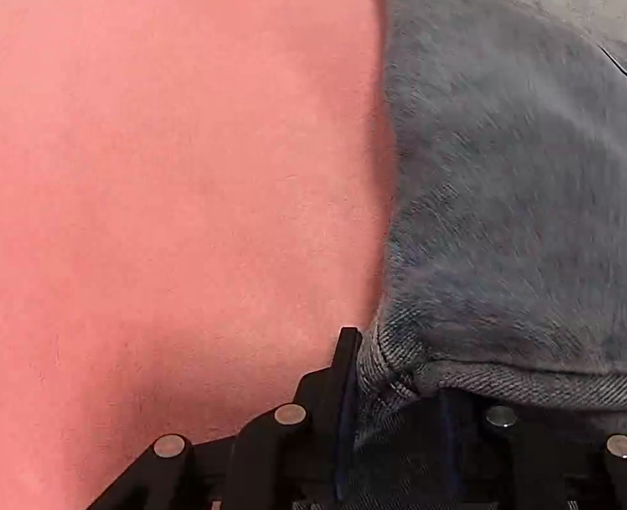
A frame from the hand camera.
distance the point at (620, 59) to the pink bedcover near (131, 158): 229 millimetres.
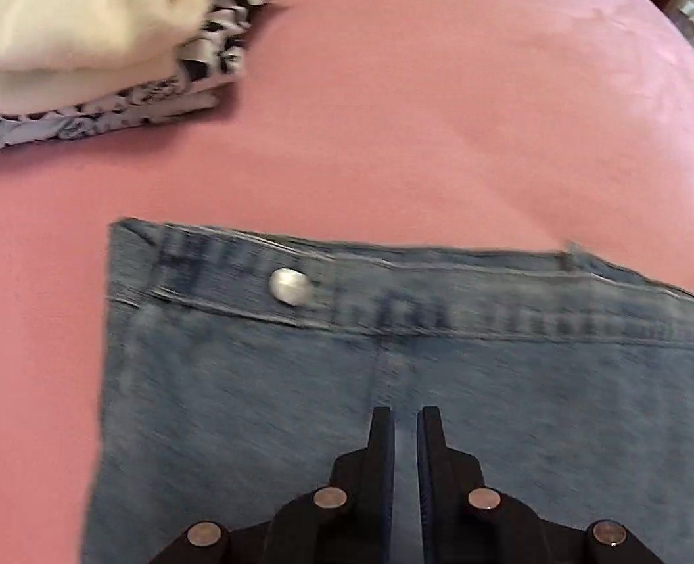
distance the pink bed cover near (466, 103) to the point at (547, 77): 131 millimetres.
